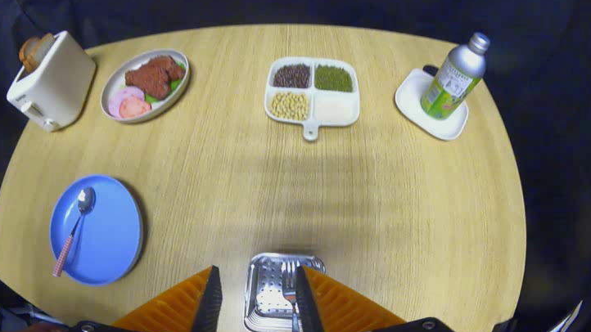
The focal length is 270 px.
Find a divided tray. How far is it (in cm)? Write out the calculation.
Pixel: (312, 91)
Edge pixels: (264, 99), (359, 99)
Size in the image = 359 - 264 = 95 px
Real size ≈ 15.4 cm
Distance from the camera = focal length * real size / size in the image = 270 * 15.4 / 95 = 43.8 cm
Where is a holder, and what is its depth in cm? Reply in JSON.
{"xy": [278, 292], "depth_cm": 28.6}
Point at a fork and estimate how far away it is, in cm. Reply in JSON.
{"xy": [292, 325], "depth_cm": 26.4}
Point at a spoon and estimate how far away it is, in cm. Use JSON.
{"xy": [74, 231], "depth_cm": 36.5}
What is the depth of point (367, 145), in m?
0.370
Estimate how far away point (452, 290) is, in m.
0.254
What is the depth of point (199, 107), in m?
0.454
